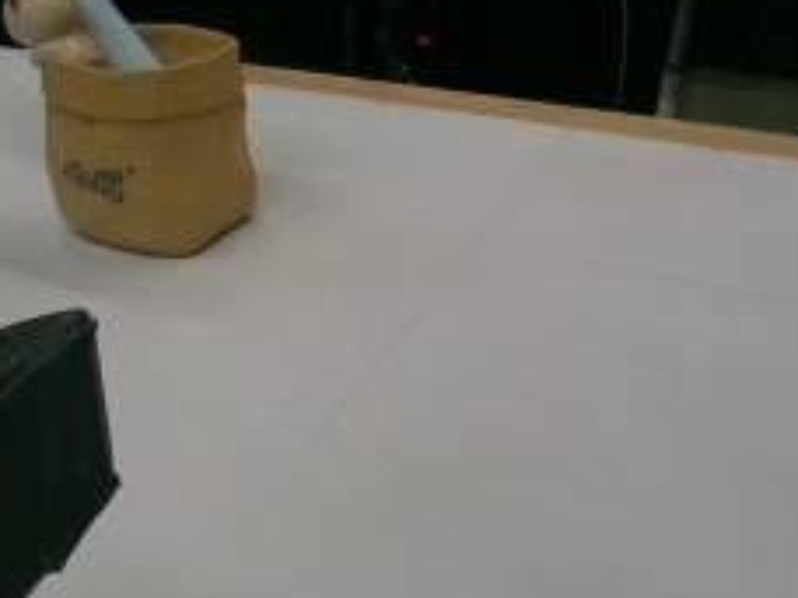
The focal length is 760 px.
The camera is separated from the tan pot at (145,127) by 11.0 inches.
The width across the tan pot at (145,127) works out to 3.0 inches.
